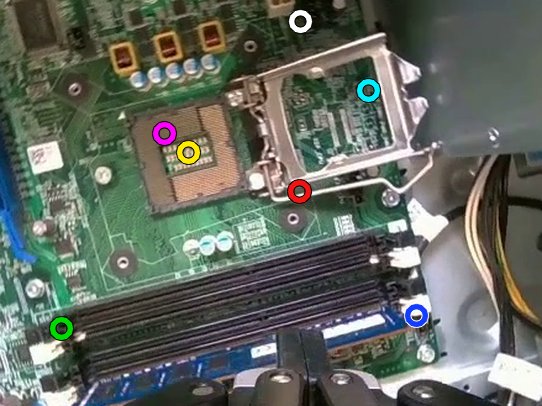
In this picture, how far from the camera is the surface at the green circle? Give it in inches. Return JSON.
{"estimate_in": 7.6}
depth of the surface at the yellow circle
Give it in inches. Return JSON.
{"estimate_in": 8.1}
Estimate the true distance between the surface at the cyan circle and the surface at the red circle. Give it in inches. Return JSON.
{"estimate_in": 2.0}
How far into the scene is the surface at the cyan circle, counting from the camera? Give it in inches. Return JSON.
{"estimate_in": 8.2}
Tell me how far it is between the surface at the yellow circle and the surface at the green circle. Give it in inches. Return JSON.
{"estimate_in": 3.5}
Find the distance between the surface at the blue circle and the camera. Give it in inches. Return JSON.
{"estimate_in": 7.7}
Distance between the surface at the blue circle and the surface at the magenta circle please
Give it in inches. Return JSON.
{"estimate_in": 5.0}
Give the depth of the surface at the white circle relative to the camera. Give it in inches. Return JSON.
{"estimate_in": 8.1}
